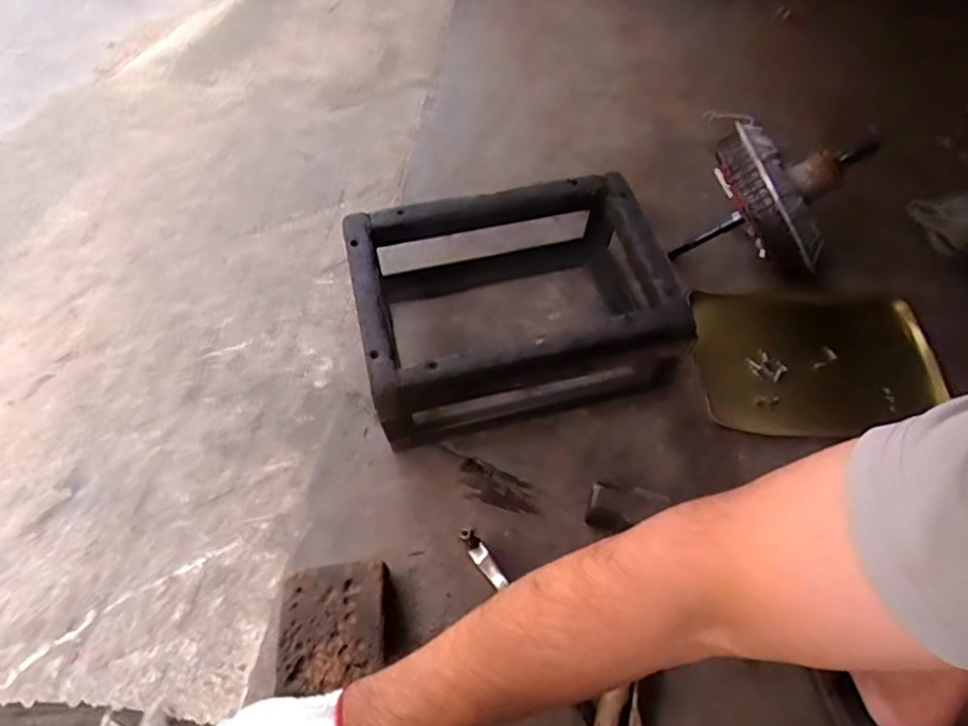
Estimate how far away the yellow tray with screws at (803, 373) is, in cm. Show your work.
Edges: (693, 361), (940, 368)
Actual span ≈ 32.6 cm
Span in pixels = sqrt((940 - 693)^2 + (368 - 361)^2) = 247 px
Focal length ≈ 600 px
Distance from the camera = focal length * actual span / span in pixels = 600 * 32.6 / 247 = 79.2 cm
